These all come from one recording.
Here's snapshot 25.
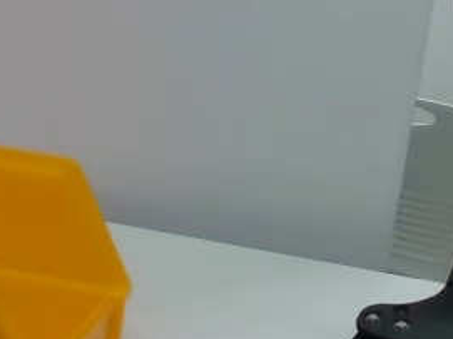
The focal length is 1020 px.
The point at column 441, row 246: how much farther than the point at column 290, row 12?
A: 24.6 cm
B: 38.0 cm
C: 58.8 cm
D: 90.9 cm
D: 90.9 cm
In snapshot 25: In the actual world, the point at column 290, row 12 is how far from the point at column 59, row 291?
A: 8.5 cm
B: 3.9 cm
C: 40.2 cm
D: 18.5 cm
C: 40.2 cm
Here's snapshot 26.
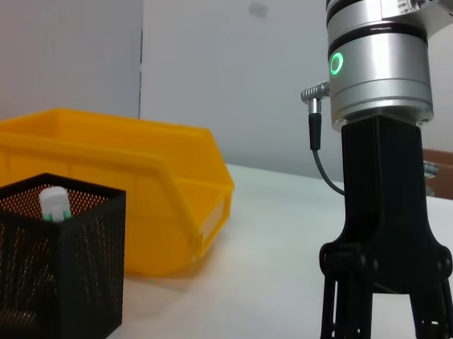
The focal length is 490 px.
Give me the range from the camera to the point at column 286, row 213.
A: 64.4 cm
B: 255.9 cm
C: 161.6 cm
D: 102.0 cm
A: 64.4 cm
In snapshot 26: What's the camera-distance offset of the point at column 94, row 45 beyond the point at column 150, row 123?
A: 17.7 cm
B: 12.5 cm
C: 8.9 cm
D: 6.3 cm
A: 17.7 cm
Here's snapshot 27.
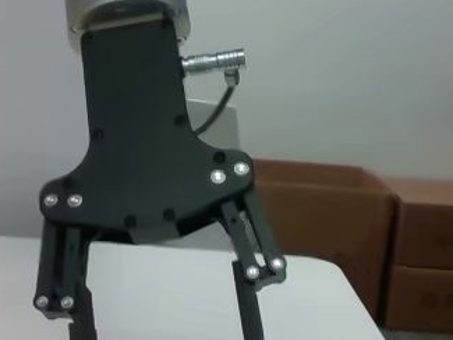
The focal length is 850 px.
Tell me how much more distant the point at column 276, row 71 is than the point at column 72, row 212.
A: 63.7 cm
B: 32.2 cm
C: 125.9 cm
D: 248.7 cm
D: 248.7 cm
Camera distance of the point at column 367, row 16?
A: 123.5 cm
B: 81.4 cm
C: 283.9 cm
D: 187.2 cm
C: 283.9 cm
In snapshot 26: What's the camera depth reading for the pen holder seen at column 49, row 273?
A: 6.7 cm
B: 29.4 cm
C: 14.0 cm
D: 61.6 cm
B: 29.4 cm
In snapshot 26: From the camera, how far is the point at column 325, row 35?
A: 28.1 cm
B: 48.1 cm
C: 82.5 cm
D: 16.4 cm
C: 82.5 cm
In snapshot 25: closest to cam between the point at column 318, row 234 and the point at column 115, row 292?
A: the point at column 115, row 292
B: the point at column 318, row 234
A: the point at column 115, row 292
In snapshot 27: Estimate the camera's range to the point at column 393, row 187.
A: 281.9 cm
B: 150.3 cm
A: 281.9 cm
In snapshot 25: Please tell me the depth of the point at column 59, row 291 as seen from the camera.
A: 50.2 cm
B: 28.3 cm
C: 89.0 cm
A: 50.2 cm
